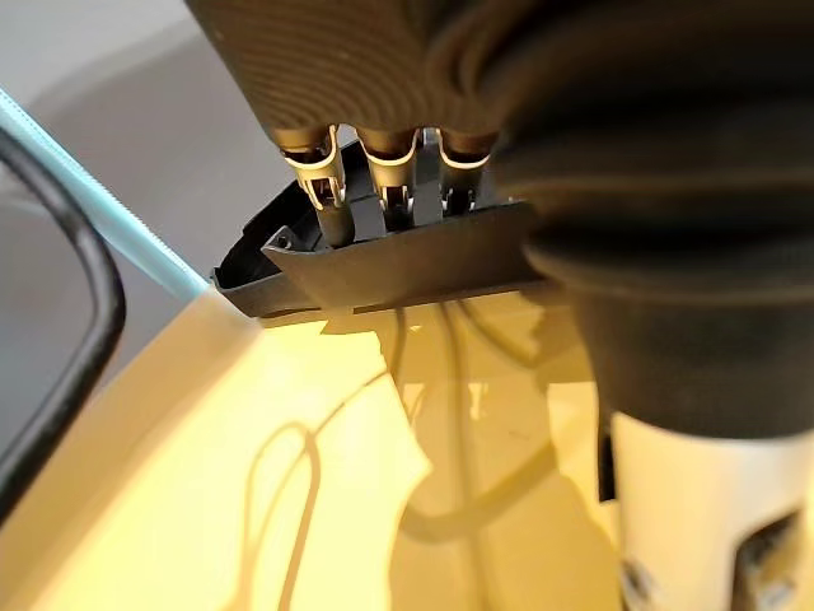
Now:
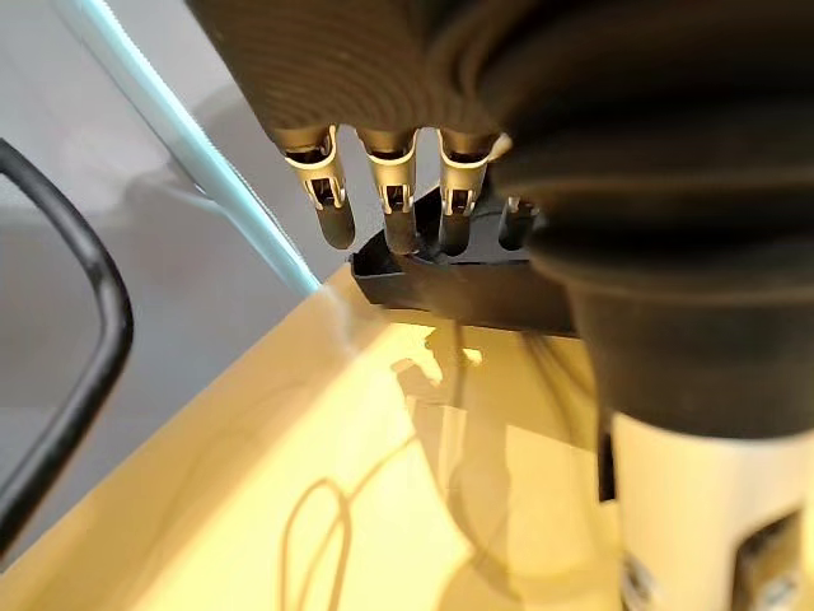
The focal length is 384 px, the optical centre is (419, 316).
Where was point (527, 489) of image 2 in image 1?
[328, 576]
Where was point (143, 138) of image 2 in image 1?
out of view
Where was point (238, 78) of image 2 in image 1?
on the gripper
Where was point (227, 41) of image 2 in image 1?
on the gripper
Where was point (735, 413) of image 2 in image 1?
on the gripper
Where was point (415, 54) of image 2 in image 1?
on the gripper
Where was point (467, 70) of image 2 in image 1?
on the gripper
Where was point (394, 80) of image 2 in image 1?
on the gripper
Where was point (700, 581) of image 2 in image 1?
on the gripper
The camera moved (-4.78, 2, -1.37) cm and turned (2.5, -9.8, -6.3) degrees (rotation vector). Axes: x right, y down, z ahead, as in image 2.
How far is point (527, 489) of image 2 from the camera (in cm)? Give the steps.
In image 1: (328, 576)
Lens distortion: small
Corrected for the turn = (328, 576) rotated by (-2.5, 9.8, 6.3) degrees = (365, 584)
Disparity in x = 365 - 527 = -162 px
Pixels from centre = 365 - 419 = -54 px
Depth = (focal length · move right - pixels from centre · move ahead) / disparity = (384 · (-4.78) - (-54) · (-1.37)) / (-162) = (-1835.52 - 73.98) / (-162) = -1909.5 / (-162) = 11.8 cm
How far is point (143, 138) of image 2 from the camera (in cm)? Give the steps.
In image 1: out of view, so can't triangulate
Estimated depth ≈ 50.4 cm
